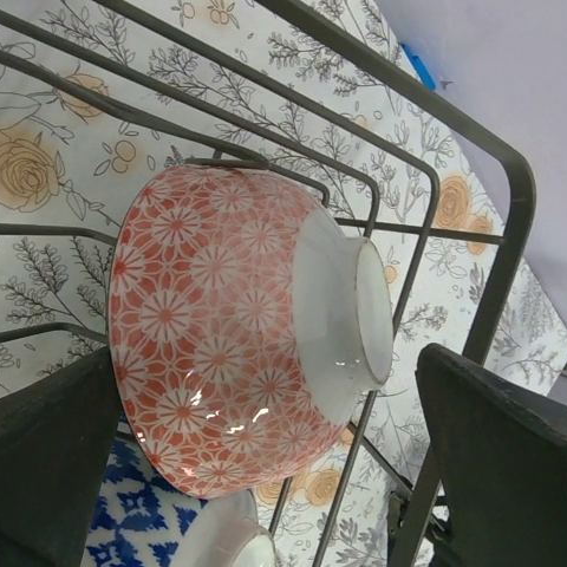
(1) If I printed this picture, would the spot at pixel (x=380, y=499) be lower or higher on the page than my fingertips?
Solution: lower
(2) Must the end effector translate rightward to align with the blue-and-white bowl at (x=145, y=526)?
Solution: no
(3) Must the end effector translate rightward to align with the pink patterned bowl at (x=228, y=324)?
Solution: no
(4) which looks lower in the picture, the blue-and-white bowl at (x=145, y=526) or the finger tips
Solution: the blue-and-white bowl at (x=145, y=526)
